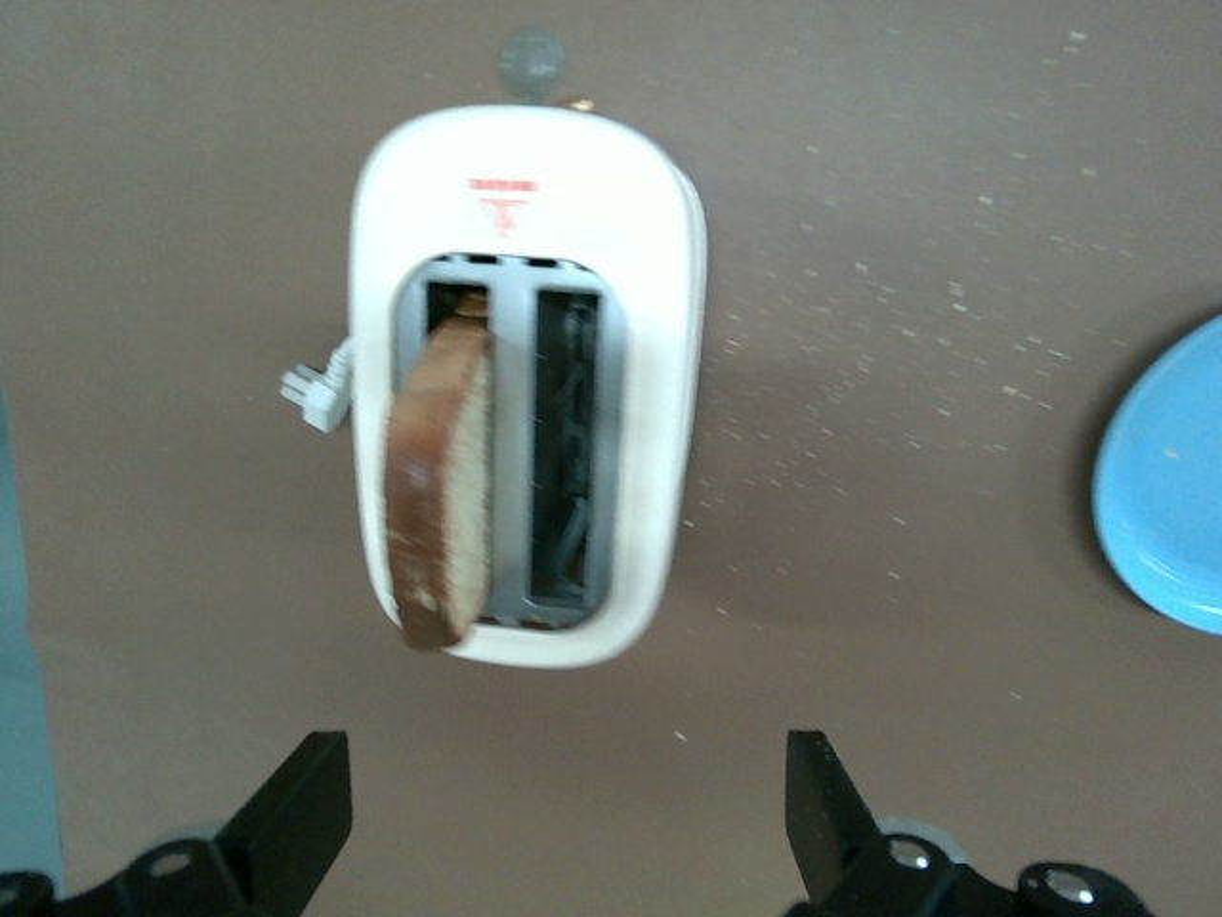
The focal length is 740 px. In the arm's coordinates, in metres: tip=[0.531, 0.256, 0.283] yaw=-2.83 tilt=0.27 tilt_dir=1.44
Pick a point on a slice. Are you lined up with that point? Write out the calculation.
Slice: pixel (434, 486)
Going straight down, the gripper lands at: (629, 517)
Error right in the picture ≈ -0.051 m
Error up in the picture ≈ 0.037 m
Picture right, in the arm's axes = (cos(yaw), sin(yaw)) = (cos(-2.83), sin(-2.83)) = (-0.952, -0.307)
Picture up, in the arm's axes = (-sin(yaw), cos(yaw)) = (0.307, -0.952)
Move = error right × picture right + error up × picture up = -0.051 × (-0.952, -0.307) + 0.037 × (0.307, -0.952) = (0.060, -0.020) m
Goal = tip + move = (0.531, 0.256) + (0.060, -0.020) = (0.591, 0.236) m
Length of the move = √(0.060² + (-0.020)²) = 0.063 m
Lined up (within 0.02 m)? 0.063 ≥ 0.02, so no
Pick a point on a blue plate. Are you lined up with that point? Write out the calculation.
Blue plate: pixel (1159, 457)
Going straight down, the gripper lands at: (629, 517)
Error right in the picture ≈ 0.281 m
Error up in the picture ≈ -0.023 m, ignoring height (the point only appears above the landing spot because of the viewpoint)
Picture right, in the arm's axes = (cos(yaw), sin(yaw)) = (cos(-2.83), sin(-2.83)) = (-0.952, -0.307)
Picture up, in the arm's axes = (-sin(yaw), cos(yaw)) = (0.307, -0.952)
Move = error right × picture right + error up × picture up = 0.281 × (-0.952, -0.307) + (-0.023) × (0.307, -0.952) = (-0.275, -0.064) m
Goal = tip + move = (0.531, 0.256) + (-0.275, -0.064) = (0.256, 0.192) m
Length of the move = √((-0.275)² + (-0.064)²) = 0.282 m
Lined up (within 0.02 m)? 0.282 ≥ 0.02, so no
